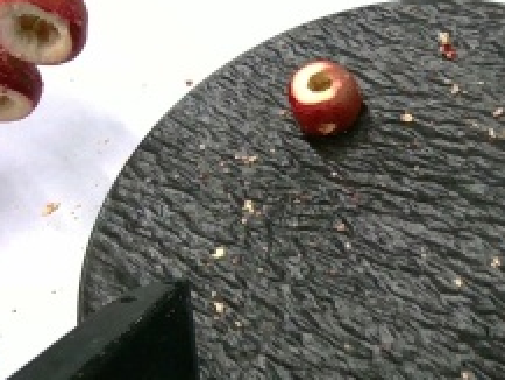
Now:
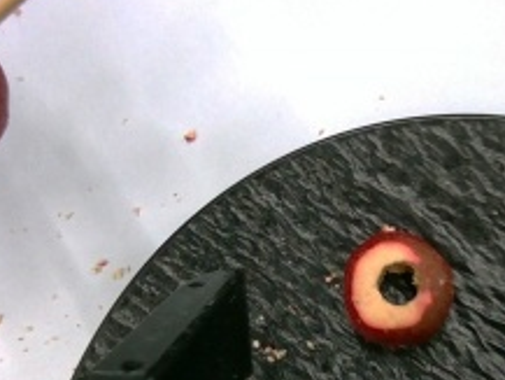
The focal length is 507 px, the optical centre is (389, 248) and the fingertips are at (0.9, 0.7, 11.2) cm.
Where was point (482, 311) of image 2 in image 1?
[384, 107]
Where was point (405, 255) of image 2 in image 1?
[322, 65]
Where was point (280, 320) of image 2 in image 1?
[251, 138]
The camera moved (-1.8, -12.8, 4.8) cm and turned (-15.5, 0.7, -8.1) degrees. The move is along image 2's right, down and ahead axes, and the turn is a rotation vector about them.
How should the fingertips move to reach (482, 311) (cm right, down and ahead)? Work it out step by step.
Same point in image 1: (384, 107)
Lens distortion: small
Corrected for the turn = (384, 107) rotated by (15.5, -0.7, 8.1) degrees = (410, -56)
Shift in y = -56 - 311 = -367 px
Pixels from centre = -56 - 248 = -304 px
Depth = (focal length * move down - pixels from centre * move ahead) / shift = (507 * (-12.8) - (-304) * 4.8) / (-367) = (-6489.6 - (-1459.2)) / (-367) = -5030.4 / (-367) = 13.7 cm
Right of the camera = (x - centre x) * depth / focal length = (482 - 389) * 13.7 / 507 = 2.5 cm
Down from the camera = (y - centre y) * depth / focal length = (311 - 248) * 13.7 / 507 = 1.7 cm
Offset = (right, down, depth) - fingertips = (2.5, 1.7, 13.7) - (0.9, 0.7, 11.2) = (1.6, 1.0, 2.5) cm
Would the fingertips close on that exact spot? no
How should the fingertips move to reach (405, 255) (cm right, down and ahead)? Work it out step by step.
Same point in image 1: (322, 65)
Lens distortion: small
Corrected for the turn = (322, 65) rotated by (15.5, -0.7, 8.1) degrees = (346, -122)
Shift in y = -122 - 255 = -377 px
Pixels from centre = -122 - 248 = -370 px
Depth = (focal length * move down - pixels from centre * move ahead) / shift = (507 * (-12.8) - (-370) * 4.8) / (-377) = (-6489.6 - (-1776)) / (-377) = -4713.6 / (-377) = 12.5 cm
Right of the camera = (x - centre x) * depth / focal length = (405 - 389) * 12.5 / 507 = 0.4 cm
Down from the camera = (y - centre y) * depth / focal length = (255 - 248) * 12.5 / 507 = 0.2 cm
Offset = (right, down, depth) - fingertips = (0.4, 0.2, 12.5) - (0.9, 0.7, 11.2) = (-0.5, -0.5, 1.3) cm
Would the fingertips close on that exact spot? maybe
